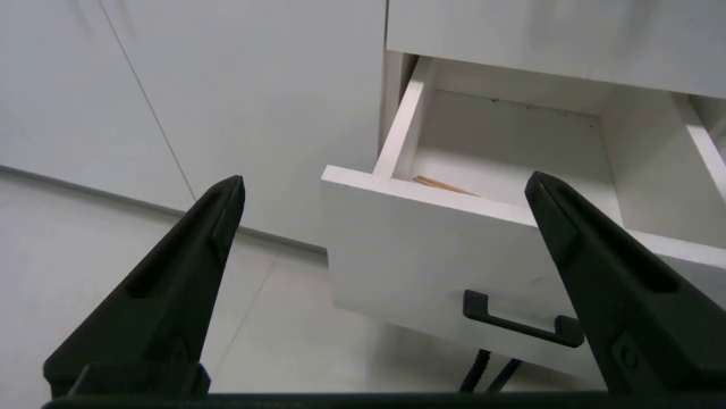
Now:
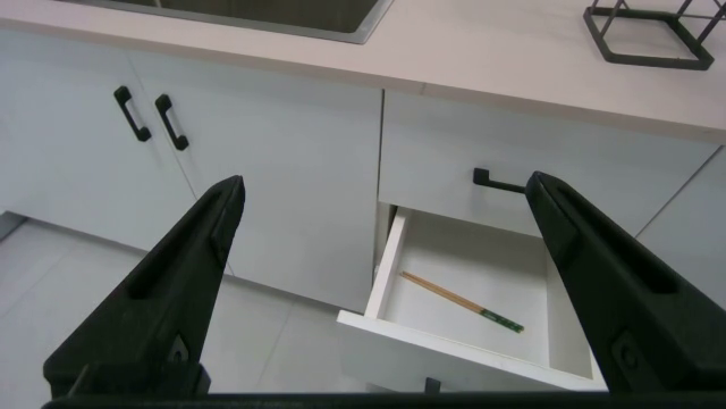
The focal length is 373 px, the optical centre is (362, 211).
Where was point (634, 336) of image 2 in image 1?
on the gripper
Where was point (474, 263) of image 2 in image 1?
[514, 166]
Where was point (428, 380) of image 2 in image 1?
[467, 294]
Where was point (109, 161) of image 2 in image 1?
[28, 37]
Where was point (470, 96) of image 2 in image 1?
out of view
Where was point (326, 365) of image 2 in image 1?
[317, 322]
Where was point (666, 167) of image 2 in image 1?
out of view
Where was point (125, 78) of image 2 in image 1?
out of view
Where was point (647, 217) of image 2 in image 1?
out of view
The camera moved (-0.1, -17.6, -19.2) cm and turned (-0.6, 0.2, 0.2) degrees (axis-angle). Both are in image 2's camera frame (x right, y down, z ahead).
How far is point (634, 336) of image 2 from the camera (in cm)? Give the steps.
In image 1: it moves with the camera, so can't triangulate
Depth: about 8.0 cm
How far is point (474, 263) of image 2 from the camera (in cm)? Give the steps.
In image 1: (514, 166)
Lens distortion: small
Corrected for the turn = (514, 166) rotated by (0.6, -0.2, -0.2) degrees = (513, 162)
Shift in y = 162 - 263 = -101 px
Pixels from centre = 162 - 211 = -49 px
Depth = (focal length * move down - pixels from centre * move ahead) / shift = (373 * (-17.6) - (-49) * (-19.2)) / (-101) = (-6564.8 - 940.8) / (-101) = -7505.6 / (-101) = 74.3 cm
